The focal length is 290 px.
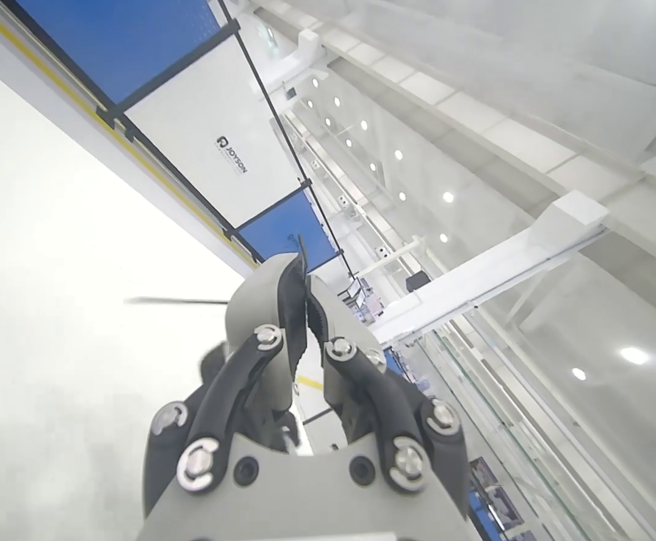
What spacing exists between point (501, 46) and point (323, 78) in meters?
4.00

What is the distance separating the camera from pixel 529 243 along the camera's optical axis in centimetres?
372.0

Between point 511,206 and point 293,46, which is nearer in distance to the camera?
point 511,206

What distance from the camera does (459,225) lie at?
5.25 meters

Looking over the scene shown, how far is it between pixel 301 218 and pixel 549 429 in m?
5.21

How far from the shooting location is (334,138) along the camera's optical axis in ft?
23.50

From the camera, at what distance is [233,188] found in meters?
2.40

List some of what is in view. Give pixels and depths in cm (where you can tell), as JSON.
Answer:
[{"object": "thin black zip tie", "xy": [302, 250]}, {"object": "white table", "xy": [10, 241], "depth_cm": 21.8}, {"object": "blurred black strand", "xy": [174, 301]}]

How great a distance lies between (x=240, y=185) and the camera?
2395 millimetres

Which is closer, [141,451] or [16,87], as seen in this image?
[141,451]

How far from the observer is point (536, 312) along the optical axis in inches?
184.07

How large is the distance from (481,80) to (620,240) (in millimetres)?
2627

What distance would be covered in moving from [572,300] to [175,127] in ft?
16.95

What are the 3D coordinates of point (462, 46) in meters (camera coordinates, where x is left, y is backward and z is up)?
(-1.798, -3.879, 3.028)

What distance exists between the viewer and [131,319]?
0.30m

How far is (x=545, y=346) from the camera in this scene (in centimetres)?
476.8

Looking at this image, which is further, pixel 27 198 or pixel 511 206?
pixel 511 206

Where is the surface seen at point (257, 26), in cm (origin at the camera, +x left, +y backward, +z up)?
(158.9, -609.2, 549.2)
